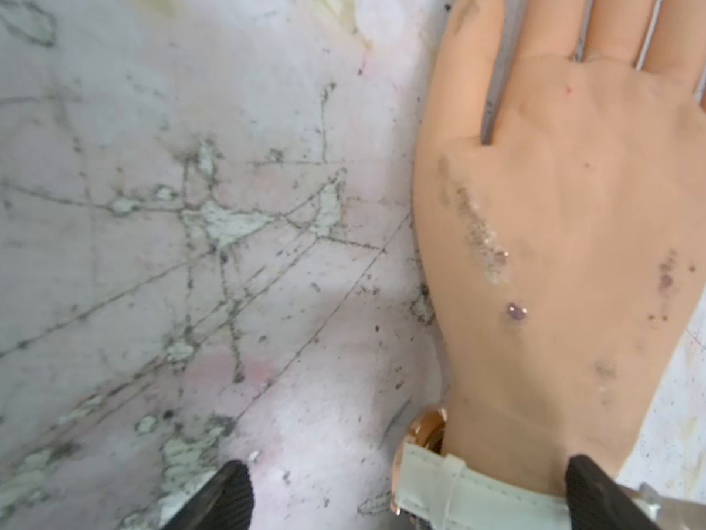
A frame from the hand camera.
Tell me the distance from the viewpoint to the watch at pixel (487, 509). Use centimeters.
9.8 cm
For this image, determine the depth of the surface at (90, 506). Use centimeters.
9.8 cm
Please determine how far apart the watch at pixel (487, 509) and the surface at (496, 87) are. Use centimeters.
11.7 cm
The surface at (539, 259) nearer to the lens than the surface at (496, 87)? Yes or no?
yes
